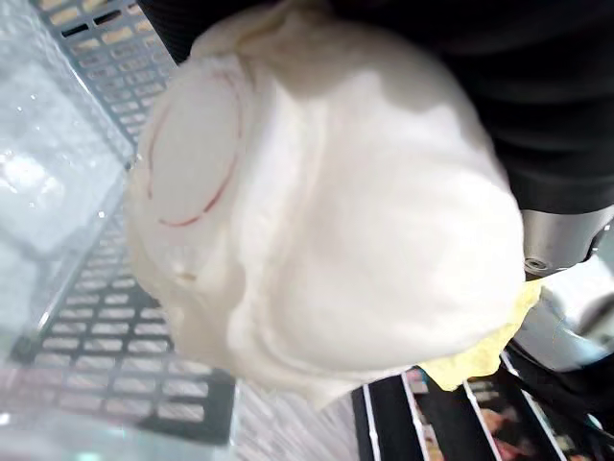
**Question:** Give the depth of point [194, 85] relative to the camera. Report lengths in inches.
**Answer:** 2.7 in

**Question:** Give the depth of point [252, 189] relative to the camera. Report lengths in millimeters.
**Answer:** 62 mm

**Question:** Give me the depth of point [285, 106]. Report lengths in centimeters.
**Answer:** 6.0 cm

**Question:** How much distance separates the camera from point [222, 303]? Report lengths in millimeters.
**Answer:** 68 mm

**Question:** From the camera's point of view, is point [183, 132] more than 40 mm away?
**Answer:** yes

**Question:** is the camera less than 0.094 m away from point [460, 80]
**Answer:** yes

